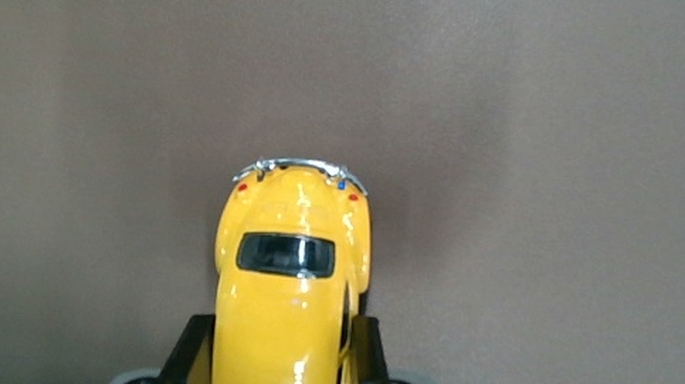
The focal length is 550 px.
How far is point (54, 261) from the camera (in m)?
0.162
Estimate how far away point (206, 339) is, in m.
0.147
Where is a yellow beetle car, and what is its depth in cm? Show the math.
Location: (292, 240)
Endpoints: (216, 320), (349, 329)
Apparent size = sqrt((349 - 216)^2 + (329 - 320)^2) = 133 px
Actual size: about 3.5 cm
Depth = focal length * actual size / apparent size = 550 * 3.5 / 133 = 14.5 cm
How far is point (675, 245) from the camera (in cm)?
15.0
